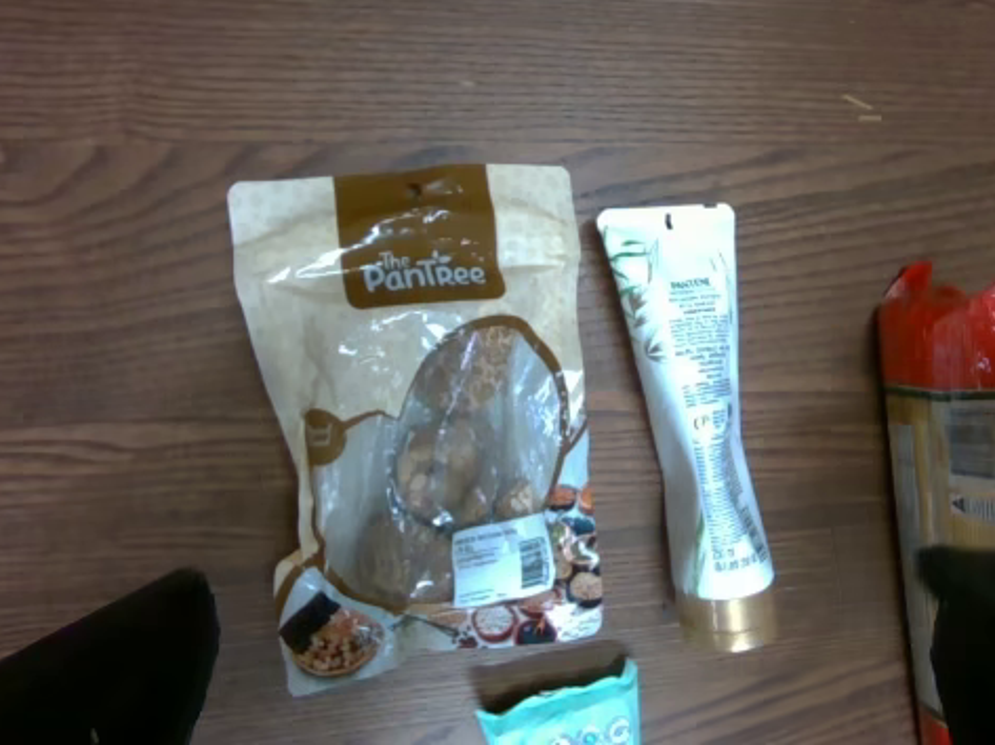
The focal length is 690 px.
Q: Still short of the gold cap after the jaws advance 30 centimetres straight ahead? True or false?
A: False.
Q: Still short of the printed white label near 503,552 after the jaws advance 40 centimetres straight ahead? True or false?
A: False.
Q: Still short of the printed barcode near 975,421 after the jaws advance 44 centimetres straight ahead? True or false?
A: False.
Q: Still short of the package near 404,270 after the jaws advance 14 centimetres straight ahead? True or false?
A: True.
